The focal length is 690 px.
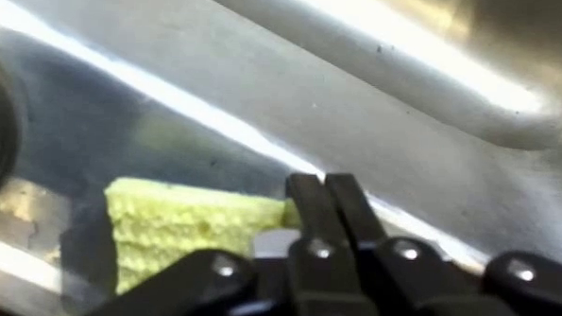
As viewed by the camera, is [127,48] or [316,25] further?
[316,25]

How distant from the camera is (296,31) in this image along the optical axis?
28.0cm

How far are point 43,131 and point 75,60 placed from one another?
25 millimetres

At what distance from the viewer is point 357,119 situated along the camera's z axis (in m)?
0.24

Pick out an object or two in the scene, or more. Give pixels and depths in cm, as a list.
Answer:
- yellow sponge (185, 215): 16.9 cm

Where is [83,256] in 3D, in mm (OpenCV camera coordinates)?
(-64, 32, 219)

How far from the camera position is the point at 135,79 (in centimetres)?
19.1

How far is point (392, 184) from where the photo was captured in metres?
0.22

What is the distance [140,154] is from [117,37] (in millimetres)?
35

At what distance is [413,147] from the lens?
24.8 centimetres

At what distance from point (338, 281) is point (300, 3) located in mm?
190

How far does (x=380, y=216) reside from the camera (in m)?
0.20

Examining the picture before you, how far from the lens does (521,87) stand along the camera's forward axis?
305 mm

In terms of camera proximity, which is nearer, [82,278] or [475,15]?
[82,278]

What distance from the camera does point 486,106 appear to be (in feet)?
0.99

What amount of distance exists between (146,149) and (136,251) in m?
0.04

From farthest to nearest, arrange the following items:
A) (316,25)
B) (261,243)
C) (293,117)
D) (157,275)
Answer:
(316,25)
(293,117)
(261,243)
(157,275)

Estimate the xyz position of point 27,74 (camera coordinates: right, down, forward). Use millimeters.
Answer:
(-71, -24, 188)
